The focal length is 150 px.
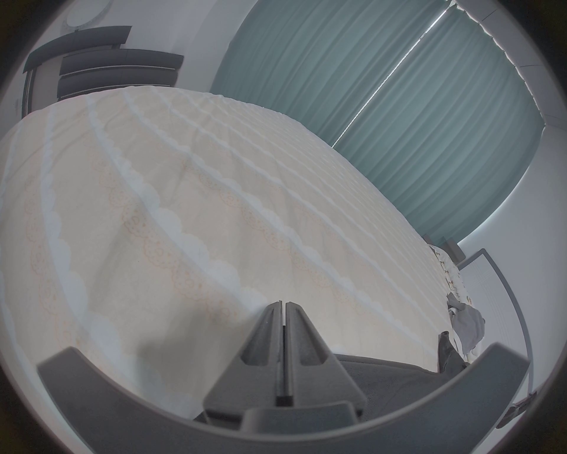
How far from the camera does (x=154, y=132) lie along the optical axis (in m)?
0.149

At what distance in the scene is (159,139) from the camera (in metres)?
0.146

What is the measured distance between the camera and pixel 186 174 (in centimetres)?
13.5

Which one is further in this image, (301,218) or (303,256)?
(301,218)

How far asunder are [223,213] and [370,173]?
4.816 feet

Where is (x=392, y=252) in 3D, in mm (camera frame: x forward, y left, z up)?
(318, -263, -61)

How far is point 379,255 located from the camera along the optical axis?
0.865 feet

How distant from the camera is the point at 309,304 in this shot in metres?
0.121

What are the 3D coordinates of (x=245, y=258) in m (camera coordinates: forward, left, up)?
(0.117, 0.029, -0.025)

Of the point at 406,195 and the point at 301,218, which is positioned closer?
the point at 301,218

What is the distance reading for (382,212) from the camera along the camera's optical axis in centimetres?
52.9

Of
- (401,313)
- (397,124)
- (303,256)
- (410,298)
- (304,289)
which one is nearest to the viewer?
(304,289)

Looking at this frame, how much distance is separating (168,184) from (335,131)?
146.1 cm

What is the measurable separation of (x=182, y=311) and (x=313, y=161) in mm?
436

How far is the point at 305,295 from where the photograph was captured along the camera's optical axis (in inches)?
4.91

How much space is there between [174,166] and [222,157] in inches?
2.85

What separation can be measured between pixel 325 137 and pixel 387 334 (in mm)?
1482

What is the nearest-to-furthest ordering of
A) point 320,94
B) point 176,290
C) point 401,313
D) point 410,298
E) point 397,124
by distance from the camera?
1. point 176,290
2. point 401,313
3. point 410,298
4. point 397,124
5. point 320,94

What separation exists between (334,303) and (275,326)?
0.087m

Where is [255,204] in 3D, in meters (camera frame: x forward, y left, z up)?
(0.162, 0.029, 0.024)

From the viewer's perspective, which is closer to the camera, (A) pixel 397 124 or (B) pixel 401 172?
(A) pixel 397 124

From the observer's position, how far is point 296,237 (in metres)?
0.166

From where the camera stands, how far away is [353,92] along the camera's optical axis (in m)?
0.960
